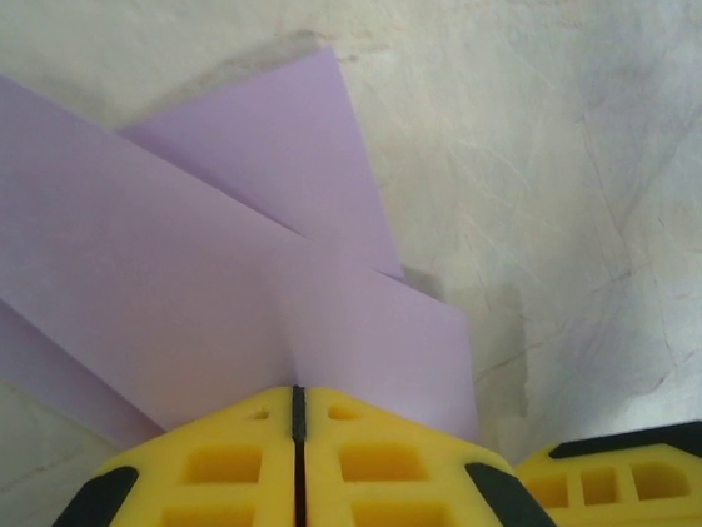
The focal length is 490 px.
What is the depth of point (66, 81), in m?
0.069
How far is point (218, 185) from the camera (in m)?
0.082
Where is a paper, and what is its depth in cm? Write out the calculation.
Pixel: (139, 263)
Endpoints: (136, 405), (237, 202)
Apparent size = √((237 - 136)² + (405 - 202)²) = 227 px
True size ≈ 3.7 cm
Depth = focal length × true size / apparent size = 490 × 3.7 / 227 = 8.0 cm
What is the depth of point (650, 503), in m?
0.101
